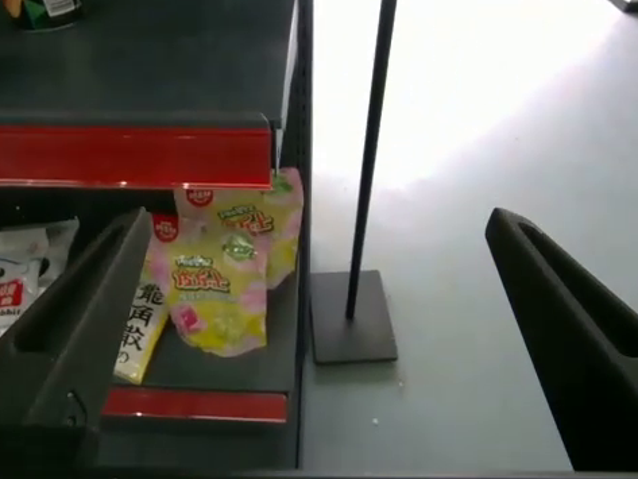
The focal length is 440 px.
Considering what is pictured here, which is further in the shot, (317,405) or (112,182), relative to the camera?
(317,405)

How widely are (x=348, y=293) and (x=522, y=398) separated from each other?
1.673 feet

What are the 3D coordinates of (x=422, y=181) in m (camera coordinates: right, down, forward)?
(0.377, -0.212, 1.657)

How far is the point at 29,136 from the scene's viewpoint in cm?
28.2

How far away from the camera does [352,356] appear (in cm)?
115.2

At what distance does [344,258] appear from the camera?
142.3cm

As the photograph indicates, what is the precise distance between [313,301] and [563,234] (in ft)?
2.93

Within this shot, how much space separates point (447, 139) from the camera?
5.974 ft

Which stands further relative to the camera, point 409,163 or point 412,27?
point 412,27

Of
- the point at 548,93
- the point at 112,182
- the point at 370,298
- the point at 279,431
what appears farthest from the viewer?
the point at 548,93

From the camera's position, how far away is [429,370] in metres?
1.19

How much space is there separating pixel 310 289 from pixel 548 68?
170.3 centimetres

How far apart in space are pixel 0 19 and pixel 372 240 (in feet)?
3.87

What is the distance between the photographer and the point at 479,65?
85.00 inches

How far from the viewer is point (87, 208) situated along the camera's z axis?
0.74 meters

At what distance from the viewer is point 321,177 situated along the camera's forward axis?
65.16 inches

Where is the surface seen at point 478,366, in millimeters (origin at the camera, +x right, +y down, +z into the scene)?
(418, 337, 1208)

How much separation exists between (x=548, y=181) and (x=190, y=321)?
5.034 feet

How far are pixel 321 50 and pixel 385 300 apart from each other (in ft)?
4.77

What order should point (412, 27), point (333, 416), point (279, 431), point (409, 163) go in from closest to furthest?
1. point (279, 431)
2. point (333, 416)
3. point (409, 163)
4. point (412, 27)

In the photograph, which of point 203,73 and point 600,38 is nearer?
point 203,73

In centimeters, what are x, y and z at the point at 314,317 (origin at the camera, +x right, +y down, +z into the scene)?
(-1.3, 21.4, 121.0)

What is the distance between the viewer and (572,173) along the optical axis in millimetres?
1724
